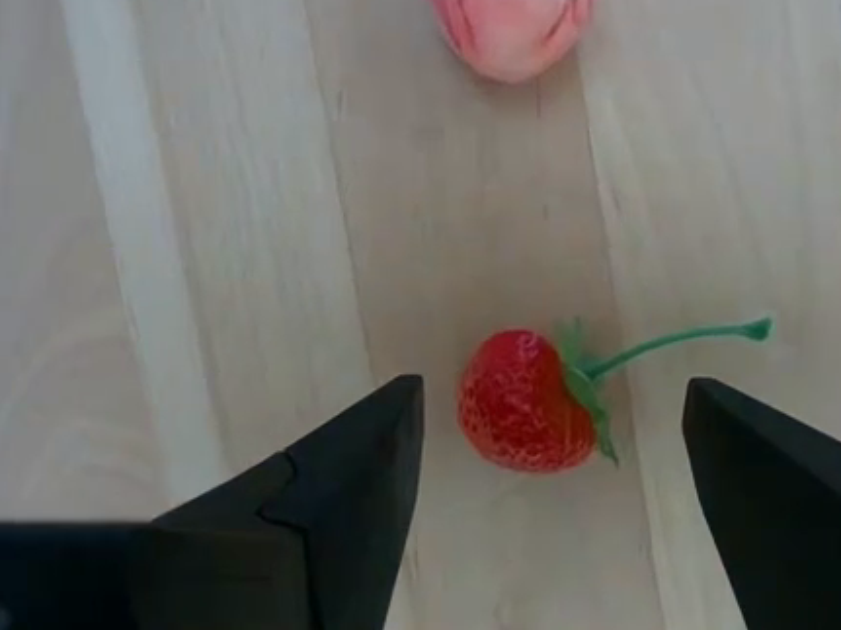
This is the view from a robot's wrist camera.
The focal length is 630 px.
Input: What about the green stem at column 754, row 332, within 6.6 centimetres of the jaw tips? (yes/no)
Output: Yes.
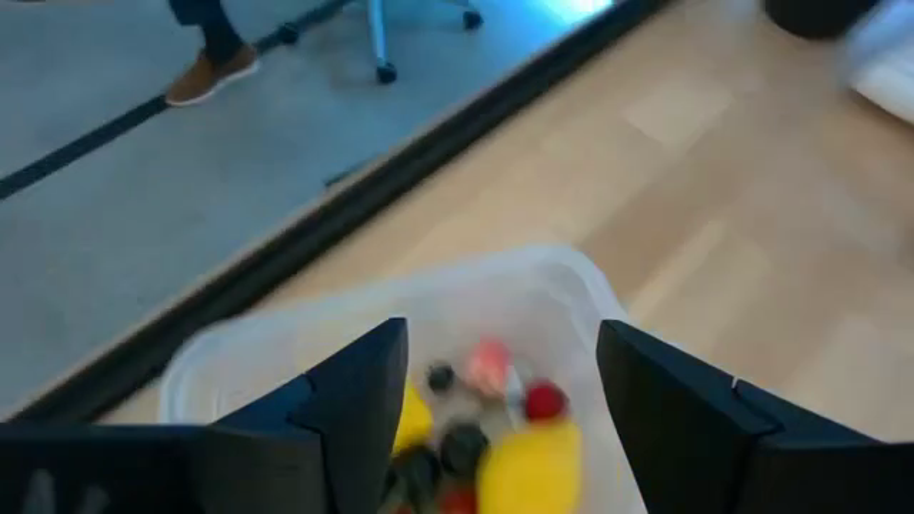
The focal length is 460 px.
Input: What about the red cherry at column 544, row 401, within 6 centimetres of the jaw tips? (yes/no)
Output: No.
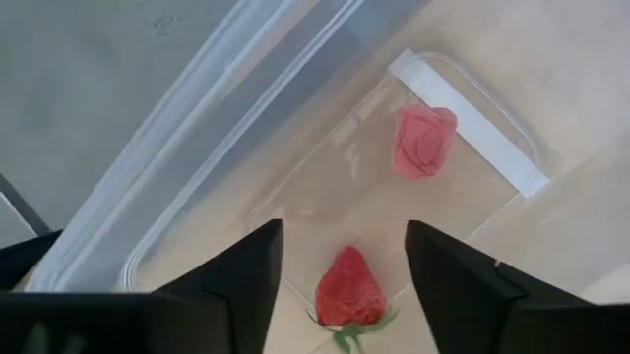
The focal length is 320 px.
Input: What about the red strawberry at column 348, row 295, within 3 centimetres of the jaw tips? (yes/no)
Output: No.
